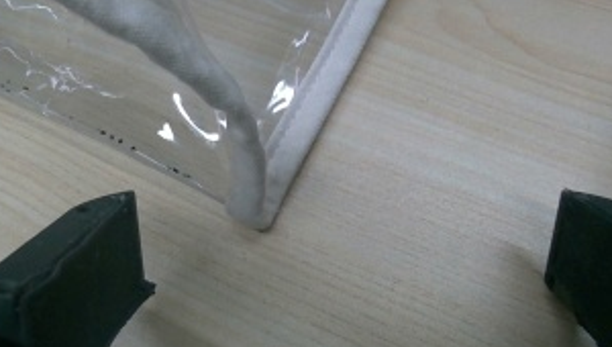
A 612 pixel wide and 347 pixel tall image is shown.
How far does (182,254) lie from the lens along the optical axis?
0.352 ft

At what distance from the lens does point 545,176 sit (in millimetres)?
111

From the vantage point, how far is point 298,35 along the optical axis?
0.458 feet

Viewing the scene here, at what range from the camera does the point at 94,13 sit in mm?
66

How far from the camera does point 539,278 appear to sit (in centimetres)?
9.9

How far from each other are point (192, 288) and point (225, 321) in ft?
0.037

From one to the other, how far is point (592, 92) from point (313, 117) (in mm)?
77

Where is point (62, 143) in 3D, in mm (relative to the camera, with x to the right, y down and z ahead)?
(-69, -8, 125)

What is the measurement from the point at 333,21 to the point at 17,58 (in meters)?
0.103

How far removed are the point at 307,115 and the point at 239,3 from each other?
5.2 centimetres

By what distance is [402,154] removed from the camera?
0.117 m

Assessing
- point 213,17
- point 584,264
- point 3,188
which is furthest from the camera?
point 213,17

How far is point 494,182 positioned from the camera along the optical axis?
111 mm

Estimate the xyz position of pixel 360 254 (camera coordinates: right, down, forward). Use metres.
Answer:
(0.013, 0.019, 0.105)

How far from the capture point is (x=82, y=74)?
13.7cm

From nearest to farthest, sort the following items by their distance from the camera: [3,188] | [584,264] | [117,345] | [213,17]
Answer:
1. [584,264]
2. [117,345]
3. [3,188]
4. [213,17]

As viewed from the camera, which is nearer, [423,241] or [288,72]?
[423,241]

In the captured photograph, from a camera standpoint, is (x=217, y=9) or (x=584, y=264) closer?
(x=584, y=264)

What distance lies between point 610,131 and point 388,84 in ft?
0.195

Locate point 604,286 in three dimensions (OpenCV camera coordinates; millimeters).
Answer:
(49, 18, 72)

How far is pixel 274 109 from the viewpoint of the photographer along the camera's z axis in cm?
12.6

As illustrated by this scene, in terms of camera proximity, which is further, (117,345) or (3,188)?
(3,188)

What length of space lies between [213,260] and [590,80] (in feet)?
0.374
